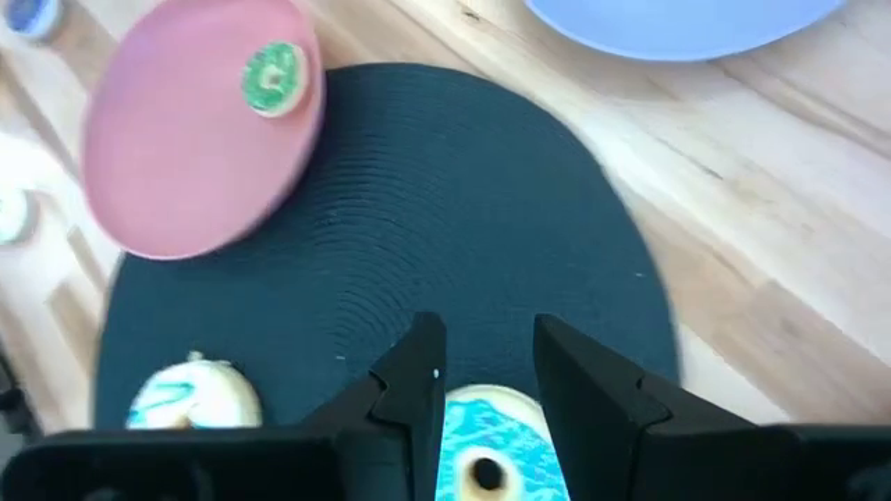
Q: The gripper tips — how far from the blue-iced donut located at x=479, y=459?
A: Around 131 millimeters
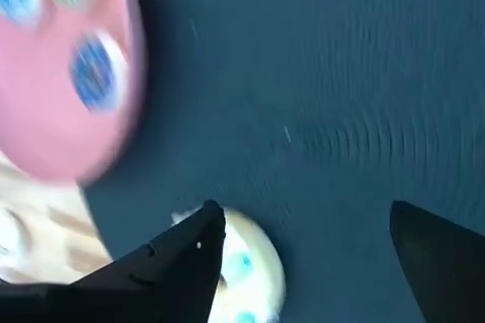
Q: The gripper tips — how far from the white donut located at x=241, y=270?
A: Around 99 millimeters
